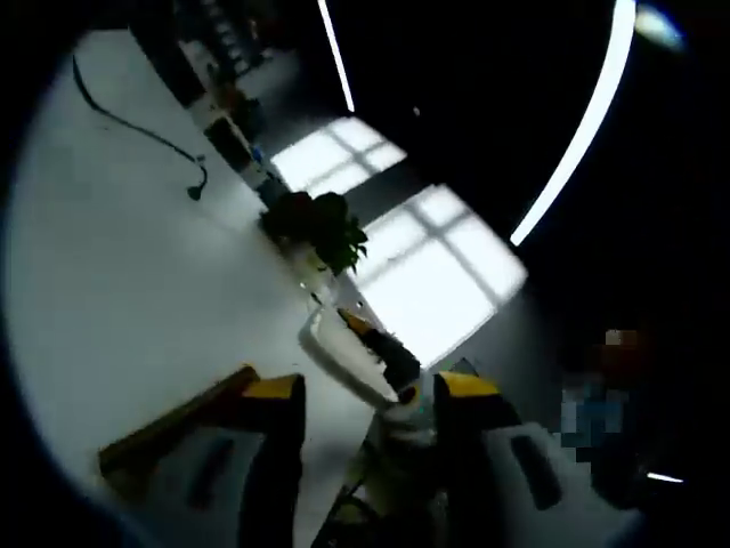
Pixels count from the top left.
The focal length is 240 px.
Depth comparison of the spot at <327, 219> and the spot at <265, 86>: the farther is the spot at <265, 86>.
The z-distance from the camera to the spot at <257, 370> is 0.29 m.
The spot at <250, 144> appears at a camera distance of 2.65 m.
